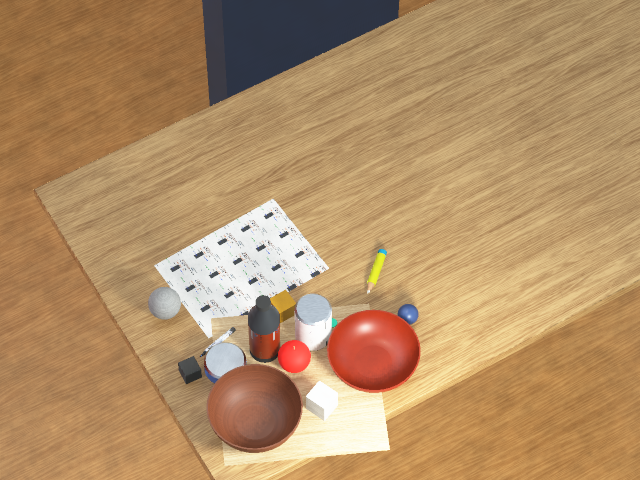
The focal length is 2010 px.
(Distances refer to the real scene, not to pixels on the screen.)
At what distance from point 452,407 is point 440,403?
0.032 m

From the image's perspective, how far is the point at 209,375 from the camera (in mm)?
4004

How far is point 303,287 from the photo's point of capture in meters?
4.143

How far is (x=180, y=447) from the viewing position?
4983 mm

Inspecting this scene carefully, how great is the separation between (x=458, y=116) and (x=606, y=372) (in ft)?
3.397

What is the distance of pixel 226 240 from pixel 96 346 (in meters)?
1.041

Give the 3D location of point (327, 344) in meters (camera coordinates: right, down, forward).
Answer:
(0.015, 0.212, 4.065)

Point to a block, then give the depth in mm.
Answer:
(284, 305), 4072 mm

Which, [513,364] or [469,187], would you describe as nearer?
[469,187]

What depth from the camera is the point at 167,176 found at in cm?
429.0

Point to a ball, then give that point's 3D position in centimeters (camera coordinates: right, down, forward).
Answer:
(164, 303), at (-31.4, 12.8, 405.0)

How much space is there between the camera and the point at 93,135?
548.9cm

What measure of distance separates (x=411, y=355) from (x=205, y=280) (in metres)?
0.461

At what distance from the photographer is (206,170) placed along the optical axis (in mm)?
4298

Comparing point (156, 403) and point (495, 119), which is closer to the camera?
point (495, 119)

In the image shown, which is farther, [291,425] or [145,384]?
[145,384]

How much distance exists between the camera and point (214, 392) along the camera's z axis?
12.950 feet

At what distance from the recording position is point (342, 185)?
427.9 cm

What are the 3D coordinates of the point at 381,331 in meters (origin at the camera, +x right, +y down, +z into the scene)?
(0.125, 0.185, 4.071)
